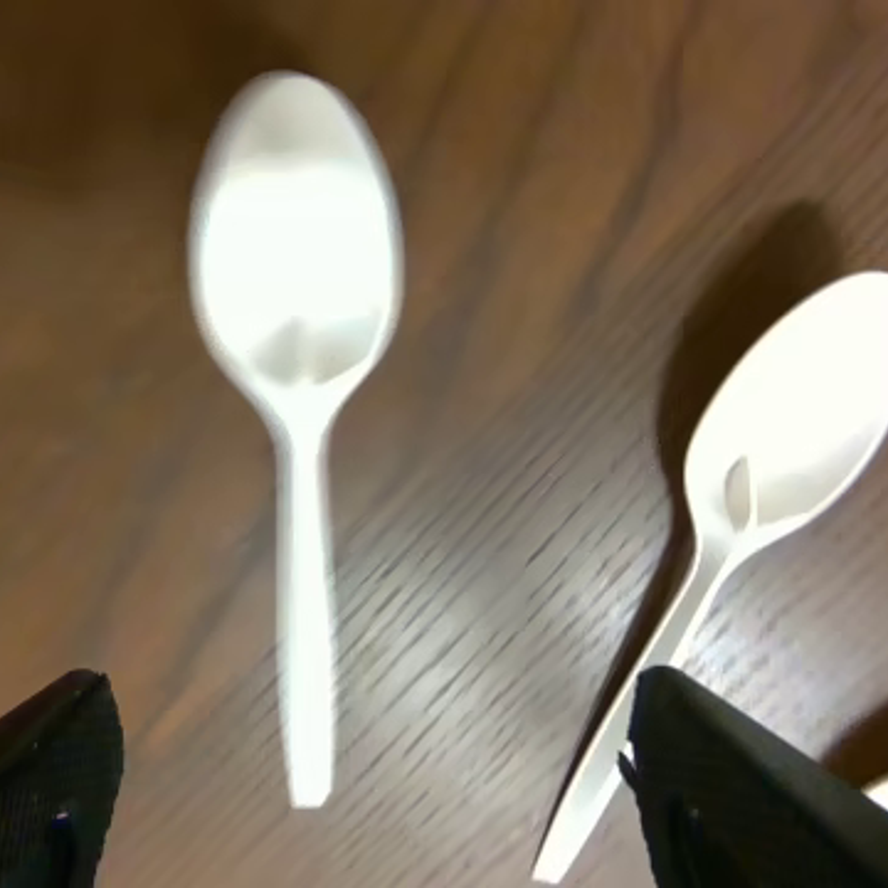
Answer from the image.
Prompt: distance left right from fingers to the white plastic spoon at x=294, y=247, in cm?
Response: Left 1.3 centimeters

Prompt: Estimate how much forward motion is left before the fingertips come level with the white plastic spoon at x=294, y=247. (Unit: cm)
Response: Around 8.1 centimeters

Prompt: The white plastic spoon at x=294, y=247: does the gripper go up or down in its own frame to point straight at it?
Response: Up

